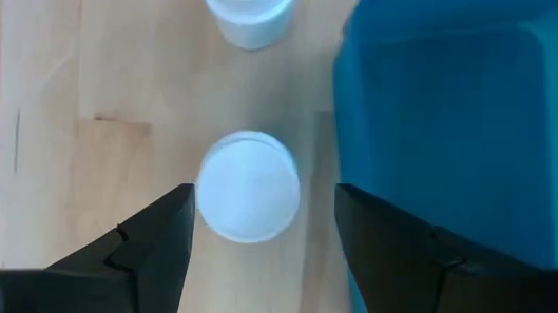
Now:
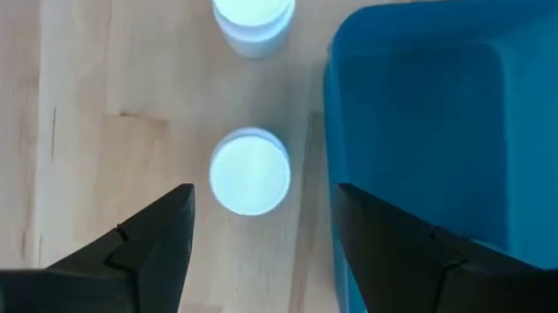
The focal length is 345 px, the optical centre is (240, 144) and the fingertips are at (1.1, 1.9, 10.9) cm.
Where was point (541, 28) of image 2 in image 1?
out of view
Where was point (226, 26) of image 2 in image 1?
[216, 5]
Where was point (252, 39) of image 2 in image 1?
[250, 19]
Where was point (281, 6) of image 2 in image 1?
out of view
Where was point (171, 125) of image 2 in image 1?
[154, 131]
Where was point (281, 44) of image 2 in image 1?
[284, 31]
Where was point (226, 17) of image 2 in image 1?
out of view
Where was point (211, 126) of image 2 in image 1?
[201, 132]
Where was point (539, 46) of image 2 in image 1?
out of view
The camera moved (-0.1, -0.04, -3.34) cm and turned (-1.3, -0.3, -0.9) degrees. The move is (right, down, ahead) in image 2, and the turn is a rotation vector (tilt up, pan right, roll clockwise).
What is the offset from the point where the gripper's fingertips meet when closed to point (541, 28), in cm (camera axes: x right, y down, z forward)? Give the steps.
Same point in image 1: out of view, so can't triangulate
Depth by eye ≈ 18.0 cm
Right of the camera ≈ 15.9 cm
Down from the camera ≈ -6.1 cm
Offset = (right, down, depth) - fingertips = (15.9, -6.1, 18.0) - (1.1, 1.9, 10.9) = (14.8, -8.0, 7.1) cm
If I closed now, would that point be between the fingertips? no
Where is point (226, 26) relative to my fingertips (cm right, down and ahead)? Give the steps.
Same point in image 1: (216, 5)
Lens distortion: small
Without the rotation = (216, 5) rotated by (1.3, 0.3, 0.9) degrees = (220, -4)
Shift in y = -4 - 26 = -30 px
Pixels from centre = -4 - 144 = -148 px
Depth = (focal length × move down - pixels from centre × move ahead) / shift = (345 × (-0.04) - (-148) × (-3.34)) / (-30) = (-13.8 - 494.32) / (-30) = -508.12 / (-30) = 16.9 cm
Right of the camera = (x - centre x) × depth / focal length = (226 - 240) × 16.9 / 345 = -0.7 cm
Down from the camera = (y - centre y) × depth / focal length = (26 - 144) × 16.9 / 345 = -5.8 cm
Offset = (right, down, depth) - fingertips = (-0.7, -5.8, 16.9) - (1.1, 1.9, 10.9) = (-1.8, -7.7, 6.0) cm
If I closed now, would that point be between the fingertips? no
